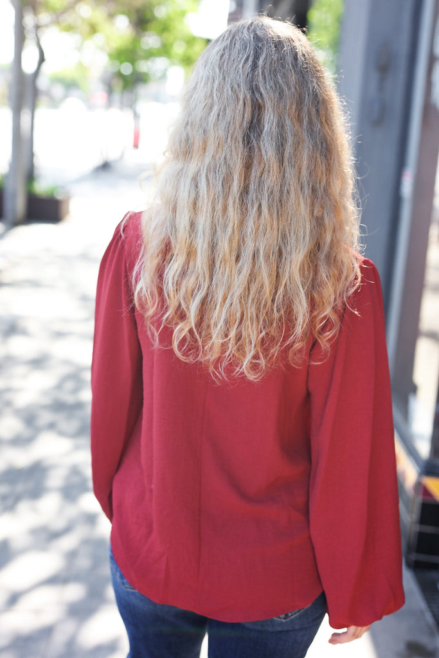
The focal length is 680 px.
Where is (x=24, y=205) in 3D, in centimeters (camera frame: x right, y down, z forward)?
(-337, -212, 1164)

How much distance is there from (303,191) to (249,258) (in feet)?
0.55

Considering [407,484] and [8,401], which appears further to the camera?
[8,401]

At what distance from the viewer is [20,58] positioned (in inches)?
420

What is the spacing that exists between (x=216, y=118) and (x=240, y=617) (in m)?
0.97

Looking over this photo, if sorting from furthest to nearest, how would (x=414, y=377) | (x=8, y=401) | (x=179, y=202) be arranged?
(x=8, y=401)
(x=414, y=377)
(x=179, y=202)

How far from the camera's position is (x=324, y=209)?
1.31m

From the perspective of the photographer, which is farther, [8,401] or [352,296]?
[8,401]

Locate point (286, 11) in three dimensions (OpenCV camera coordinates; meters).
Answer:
(0.65, -3.08, 6.55)

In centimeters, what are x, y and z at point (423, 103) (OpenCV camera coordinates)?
(119, -132, 395)

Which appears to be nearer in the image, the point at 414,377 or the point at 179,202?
the point at 179,202

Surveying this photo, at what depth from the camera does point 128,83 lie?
22.2m

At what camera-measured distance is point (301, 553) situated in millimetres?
1374

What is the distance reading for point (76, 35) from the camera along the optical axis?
609 inches

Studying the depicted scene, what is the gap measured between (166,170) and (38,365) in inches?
176

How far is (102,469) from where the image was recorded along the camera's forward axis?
1.57 meters

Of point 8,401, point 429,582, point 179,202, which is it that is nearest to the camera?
point 179,202

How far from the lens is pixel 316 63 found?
1326 millimetres

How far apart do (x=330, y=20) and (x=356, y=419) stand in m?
7.39

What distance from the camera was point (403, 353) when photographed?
4.13m

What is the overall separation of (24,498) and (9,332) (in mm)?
2876

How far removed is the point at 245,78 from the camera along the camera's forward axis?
125cm

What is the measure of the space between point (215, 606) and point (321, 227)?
0.78 metres
